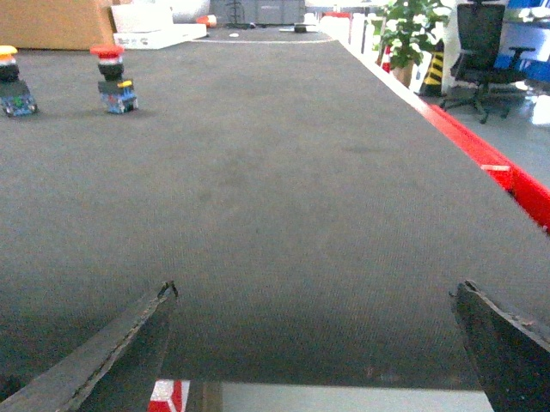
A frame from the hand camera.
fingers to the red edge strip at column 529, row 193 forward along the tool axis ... 20 cm.
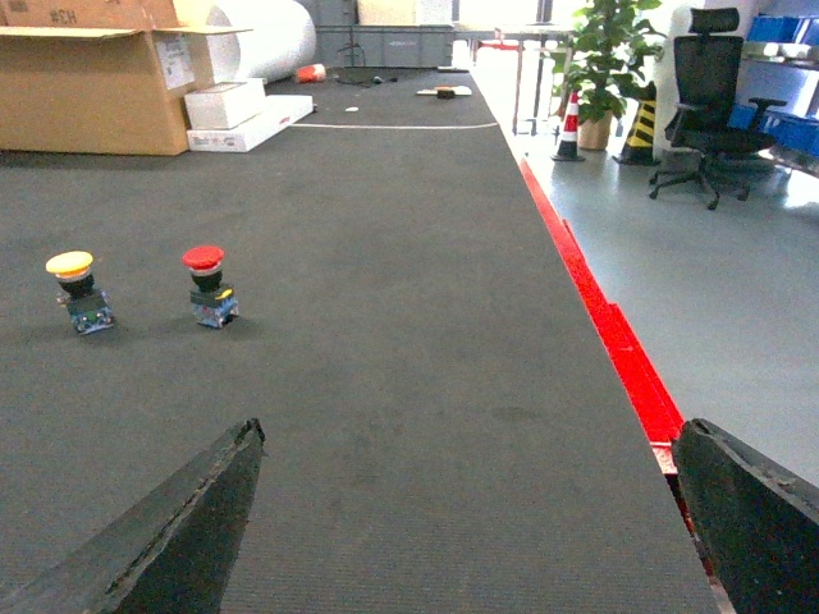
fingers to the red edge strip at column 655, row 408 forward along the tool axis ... 27 cm.
